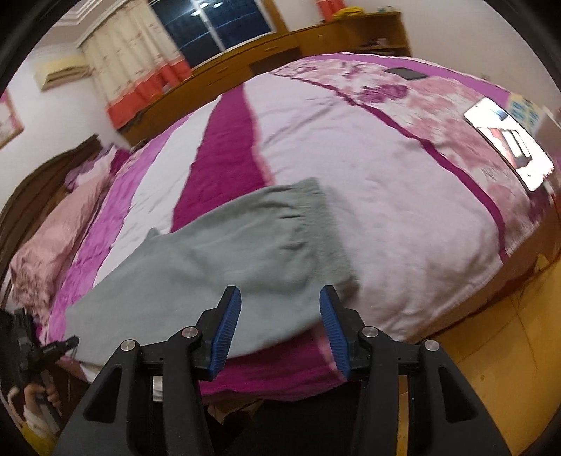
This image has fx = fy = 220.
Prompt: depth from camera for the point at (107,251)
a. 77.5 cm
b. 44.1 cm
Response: b.

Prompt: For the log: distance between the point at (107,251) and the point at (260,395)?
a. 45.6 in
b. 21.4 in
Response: b.

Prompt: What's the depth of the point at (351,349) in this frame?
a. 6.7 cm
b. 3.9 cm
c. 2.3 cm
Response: a.

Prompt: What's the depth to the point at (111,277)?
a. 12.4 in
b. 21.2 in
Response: a.

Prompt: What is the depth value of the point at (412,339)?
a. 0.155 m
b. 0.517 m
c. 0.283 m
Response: a.

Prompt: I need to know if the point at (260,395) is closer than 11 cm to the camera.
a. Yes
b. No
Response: b.

